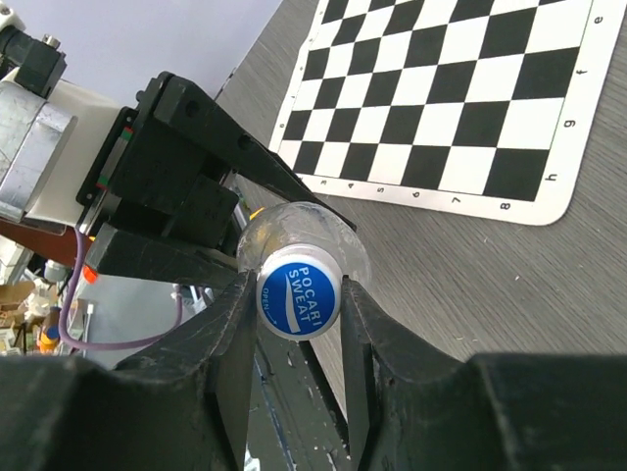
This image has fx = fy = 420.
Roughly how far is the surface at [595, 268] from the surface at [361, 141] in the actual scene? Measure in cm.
22.6 cm
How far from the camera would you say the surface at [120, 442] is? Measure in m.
0.049 m
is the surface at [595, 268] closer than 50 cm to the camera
Yes
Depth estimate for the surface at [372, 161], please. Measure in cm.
39.0 cm
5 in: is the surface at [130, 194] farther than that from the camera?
Yes
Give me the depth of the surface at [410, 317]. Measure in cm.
32.2 cm
